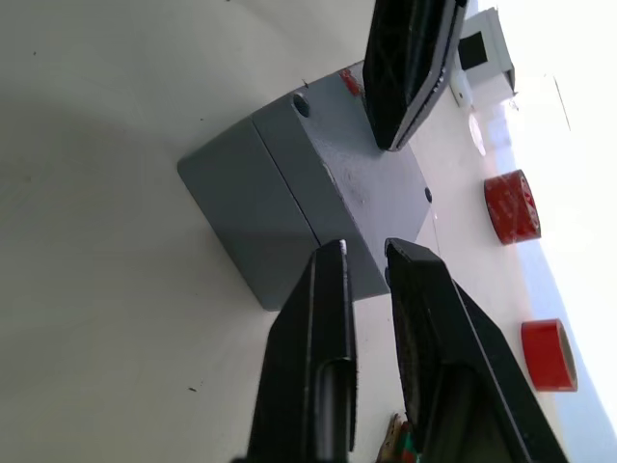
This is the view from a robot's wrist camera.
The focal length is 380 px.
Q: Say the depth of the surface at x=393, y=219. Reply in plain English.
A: That's 4.9 inches.
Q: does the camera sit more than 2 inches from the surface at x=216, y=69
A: yes
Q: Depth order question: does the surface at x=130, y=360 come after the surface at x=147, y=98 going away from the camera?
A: no
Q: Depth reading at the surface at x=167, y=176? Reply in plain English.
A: The camera is 4.7 inches from the surface at x=167, y=176.
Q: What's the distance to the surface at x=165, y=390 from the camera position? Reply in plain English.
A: Estimated at 3.9 inches.
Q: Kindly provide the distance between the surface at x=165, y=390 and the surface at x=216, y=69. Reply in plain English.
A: Looks like 4.6 inches.
